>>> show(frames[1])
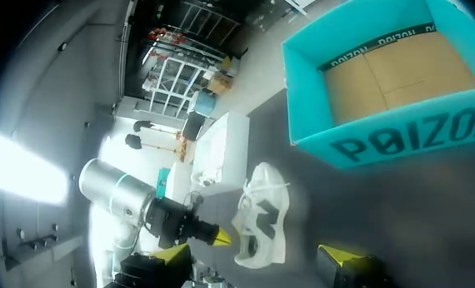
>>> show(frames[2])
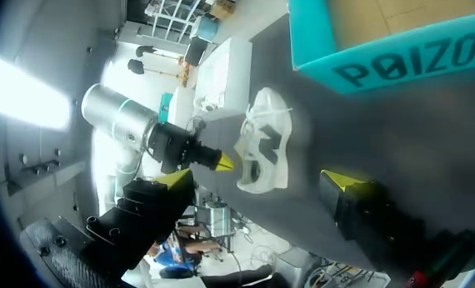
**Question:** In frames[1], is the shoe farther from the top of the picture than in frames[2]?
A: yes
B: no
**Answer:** A: yes

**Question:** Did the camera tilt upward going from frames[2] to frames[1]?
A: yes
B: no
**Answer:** A: yes

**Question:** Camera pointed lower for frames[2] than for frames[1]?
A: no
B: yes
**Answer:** B: yes

